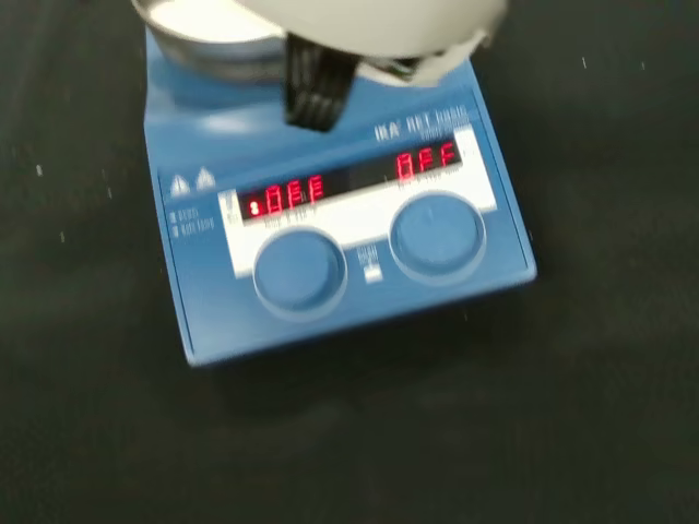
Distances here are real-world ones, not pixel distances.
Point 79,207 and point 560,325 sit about 26 centimetres from each other.
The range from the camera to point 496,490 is 27 centimetres.
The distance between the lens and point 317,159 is 30 centimetres.
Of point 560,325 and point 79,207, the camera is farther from point 79,207.
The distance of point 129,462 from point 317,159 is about 16 centimetres.
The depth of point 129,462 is 30 centimetres.
